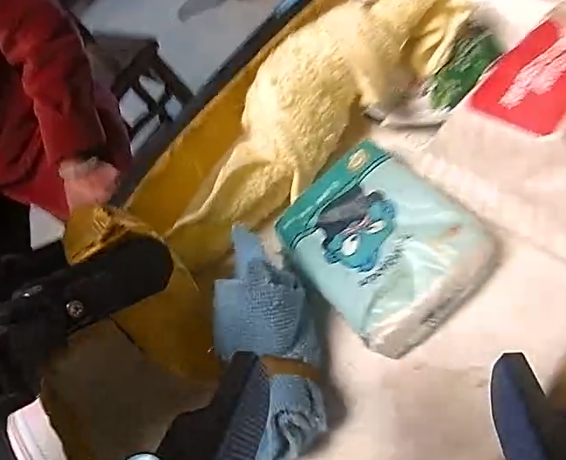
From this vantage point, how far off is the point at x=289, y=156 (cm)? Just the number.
21.7
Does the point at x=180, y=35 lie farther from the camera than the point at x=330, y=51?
Yep
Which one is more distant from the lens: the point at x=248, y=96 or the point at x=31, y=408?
point at x=31, y=408
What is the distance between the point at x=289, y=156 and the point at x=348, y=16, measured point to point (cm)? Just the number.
6.1
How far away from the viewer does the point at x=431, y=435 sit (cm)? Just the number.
15.7
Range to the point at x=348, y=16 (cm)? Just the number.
20.1
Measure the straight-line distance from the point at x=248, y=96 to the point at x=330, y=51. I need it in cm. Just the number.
4.3
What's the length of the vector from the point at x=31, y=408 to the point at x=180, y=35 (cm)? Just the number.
205.3
